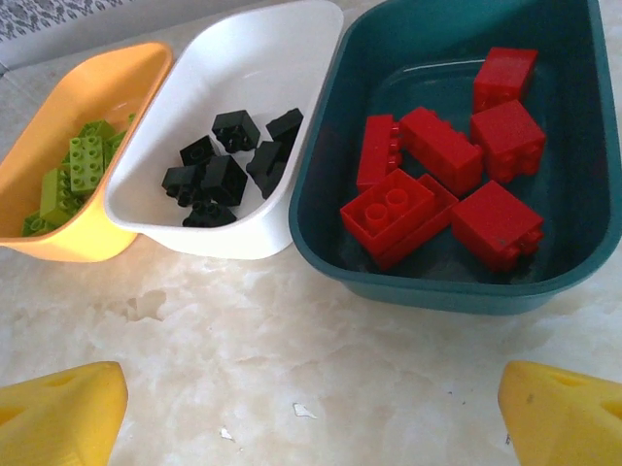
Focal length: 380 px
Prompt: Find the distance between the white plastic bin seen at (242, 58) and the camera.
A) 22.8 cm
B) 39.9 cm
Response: B

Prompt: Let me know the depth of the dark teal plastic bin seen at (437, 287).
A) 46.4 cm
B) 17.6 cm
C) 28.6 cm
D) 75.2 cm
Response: B

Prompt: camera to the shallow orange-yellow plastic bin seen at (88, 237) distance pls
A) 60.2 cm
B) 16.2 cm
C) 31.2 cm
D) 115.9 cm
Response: C

